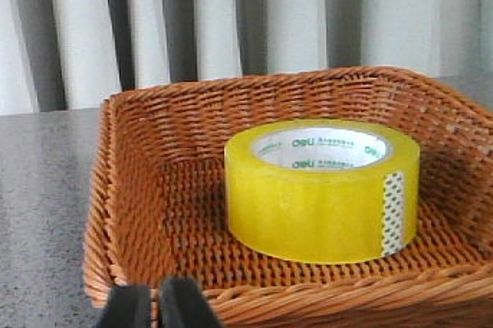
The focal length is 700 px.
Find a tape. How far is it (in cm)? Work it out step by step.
Position in the image: (321, 189)
Edge pixels: (226, 191), (417, 191)
Apparent size = 417 − 226 = 191 px
Real size ≈ 10.8 cm
Distance from the camera = focal length × real size ÷ apparent size = 700 × 10.8 ÷ 191 = 39.6 cm
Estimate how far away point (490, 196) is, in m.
0.401
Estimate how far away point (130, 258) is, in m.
0.333
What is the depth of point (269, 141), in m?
0.450
